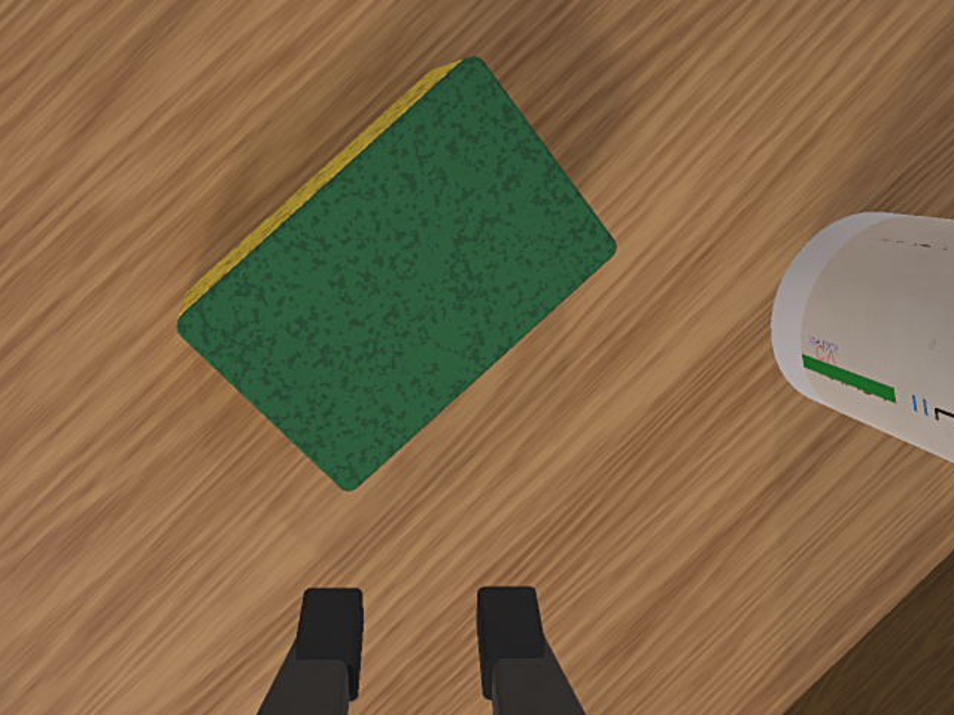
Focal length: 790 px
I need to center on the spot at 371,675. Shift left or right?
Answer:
Left
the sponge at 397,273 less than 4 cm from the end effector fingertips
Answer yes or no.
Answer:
No
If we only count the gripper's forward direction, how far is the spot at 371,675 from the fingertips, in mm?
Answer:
97 mm
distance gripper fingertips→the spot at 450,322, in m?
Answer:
0.091 m
